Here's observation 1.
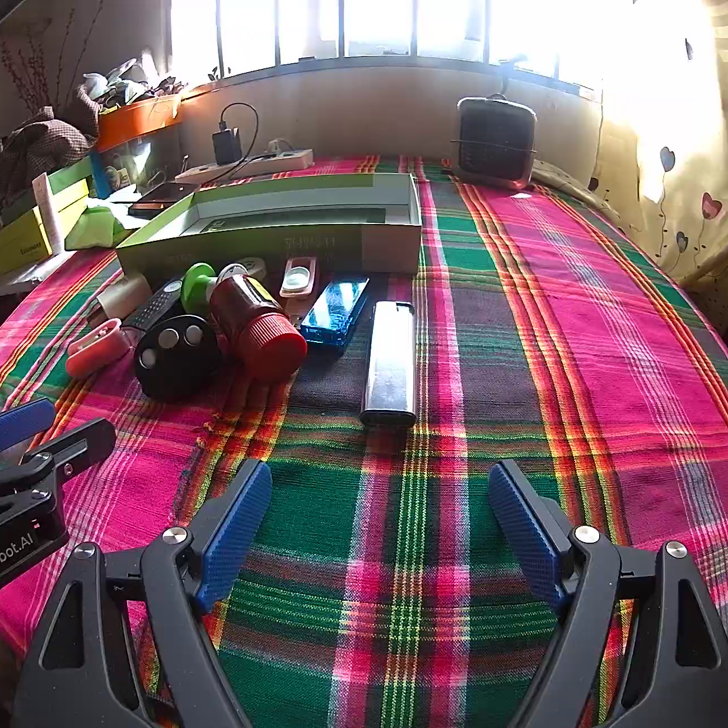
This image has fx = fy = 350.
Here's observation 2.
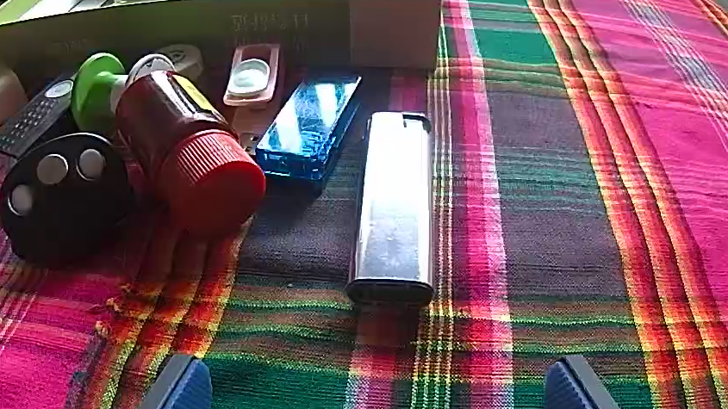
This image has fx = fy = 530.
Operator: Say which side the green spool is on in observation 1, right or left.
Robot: left
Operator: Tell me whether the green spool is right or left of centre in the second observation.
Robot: left
